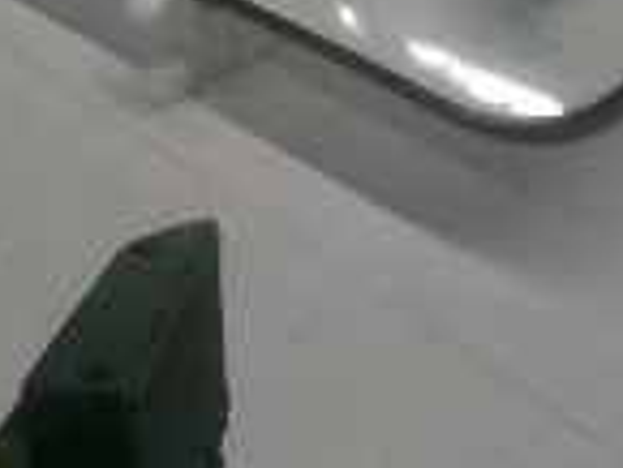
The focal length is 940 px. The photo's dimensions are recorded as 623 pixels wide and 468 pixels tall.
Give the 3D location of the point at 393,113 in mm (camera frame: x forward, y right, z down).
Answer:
(241, 21, -31)

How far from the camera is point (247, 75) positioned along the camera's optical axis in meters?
0.254

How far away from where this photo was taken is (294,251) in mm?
207

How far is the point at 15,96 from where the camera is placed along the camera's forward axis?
25.0 centimetres

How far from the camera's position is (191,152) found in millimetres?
232

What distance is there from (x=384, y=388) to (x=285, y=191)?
0.199 ft

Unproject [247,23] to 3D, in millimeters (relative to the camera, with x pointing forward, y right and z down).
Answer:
(248, -16, -55)

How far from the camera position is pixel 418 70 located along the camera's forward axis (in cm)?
19.7

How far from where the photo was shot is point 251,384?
0.181 meters

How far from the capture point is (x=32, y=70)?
258 millimetres

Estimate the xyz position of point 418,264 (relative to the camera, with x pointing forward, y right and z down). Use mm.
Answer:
(202, 24, 7)

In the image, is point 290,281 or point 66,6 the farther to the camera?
point 66,6

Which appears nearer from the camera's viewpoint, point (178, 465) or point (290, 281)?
point (178, 465)

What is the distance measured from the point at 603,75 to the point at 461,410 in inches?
2.77

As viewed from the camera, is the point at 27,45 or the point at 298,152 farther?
the point at 27,45

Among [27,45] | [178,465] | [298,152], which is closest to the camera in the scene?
[178,465]

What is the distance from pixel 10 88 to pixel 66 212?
5.4 cm

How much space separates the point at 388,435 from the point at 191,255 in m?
0.089

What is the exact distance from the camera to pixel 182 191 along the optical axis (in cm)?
22.2

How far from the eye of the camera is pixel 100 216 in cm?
21.6

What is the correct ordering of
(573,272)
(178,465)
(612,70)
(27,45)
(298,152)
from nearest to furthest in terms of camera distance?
(178,465) < (612,70) < (573,272) < (298,152) < (27,45)
